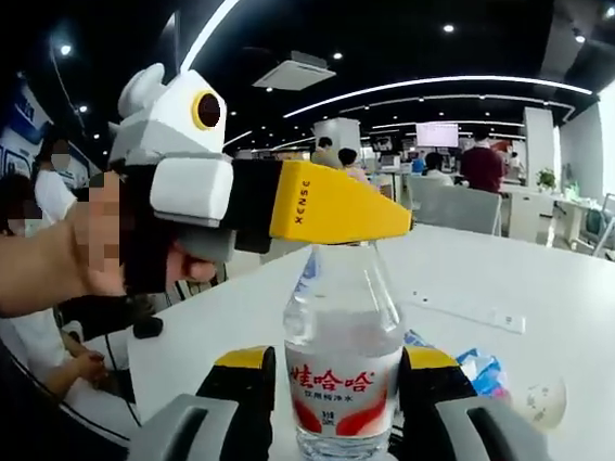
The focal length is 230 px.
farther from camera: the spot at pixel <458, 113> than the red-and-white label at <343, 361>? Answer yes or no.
Yes
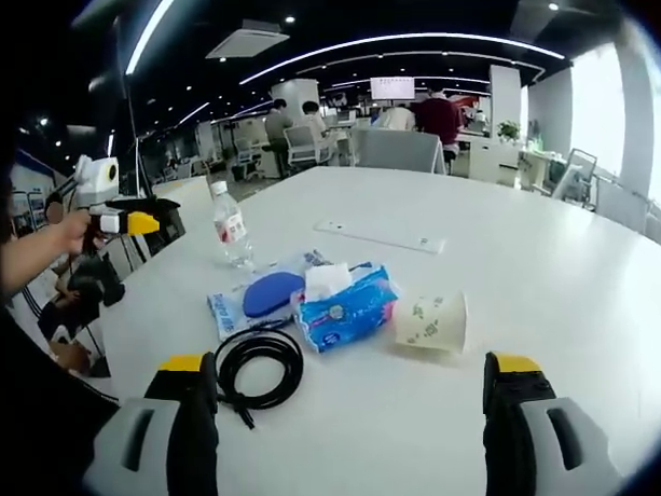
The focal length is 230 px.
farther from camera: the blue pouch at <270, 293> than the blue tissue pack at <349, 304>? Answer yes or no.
Yes
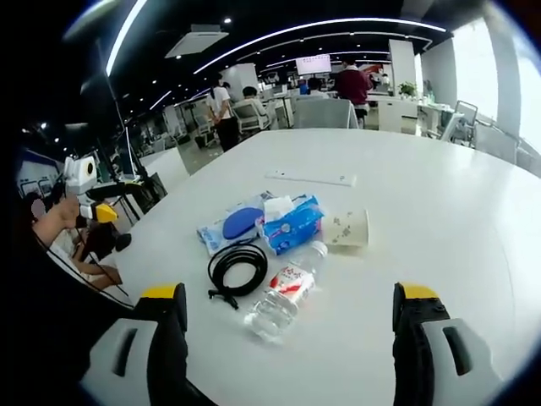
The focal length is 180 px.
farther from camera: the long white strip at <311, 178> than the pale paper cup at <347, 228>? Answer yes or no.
Yes
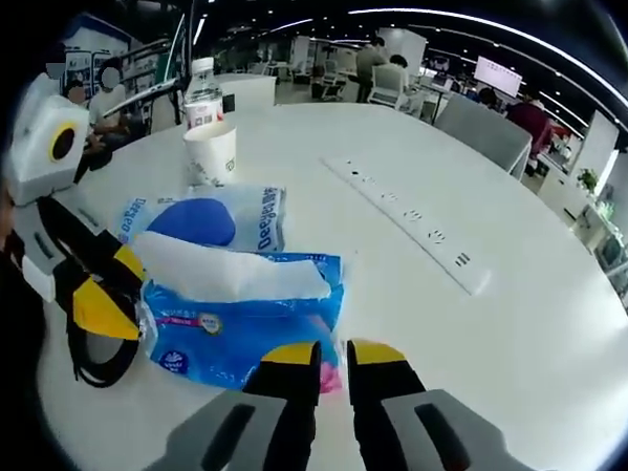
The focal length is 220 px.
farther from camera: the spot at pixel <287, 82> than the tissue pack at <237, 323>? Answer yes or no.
Yes
